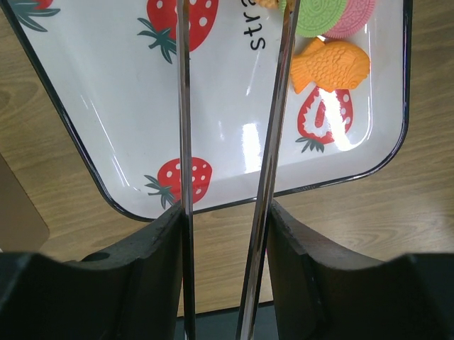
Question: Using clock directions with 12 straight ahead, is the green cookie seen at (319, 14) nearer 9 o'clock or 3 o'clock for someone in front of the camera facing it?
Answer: 9 o'clock

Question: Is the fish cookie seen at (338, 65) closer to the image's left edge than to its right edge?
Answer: no

